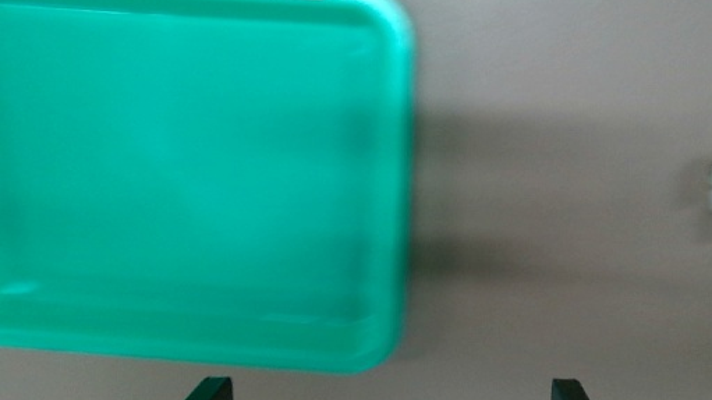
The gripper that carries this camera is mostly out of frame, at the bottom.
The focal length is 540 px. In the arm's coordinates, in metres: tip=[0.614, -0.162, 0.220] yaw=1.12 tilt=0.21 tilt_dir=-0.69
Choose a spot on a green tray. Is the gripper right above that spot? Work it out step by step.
Green tray: pixel (195, 135)
Going straight down, the gripper lands at: (428, 185)
Error right in the picture ≈ -0.161 m
Error up in the picture ≈ 0.038 m
Picture right, in the arm's axes = (cos(yaw), sin(yaw)) = (cos(1.12), sin(1.12)) = (0.436, 0.900)
Picture up, in the arm's axes = (-sin(yaw), cos(yaw)) = (-0.900, 0.436)
Move = error right * picture right + error up * picture up = -0.161 * (0.436, 0.900) + 0.038 * (-0.900, 0.436) = (-0.104, -0.128) m
New position = tip + move = (0.614, -0.162) + (-0.104, -0.128) = (0.510, -0.290) m
Distance to move = sqrt((-0.104)^2 + (-0.128)^2) = 0.165 m
Lined up (within 0.02 m)? 0.165 >= 0.02, so no
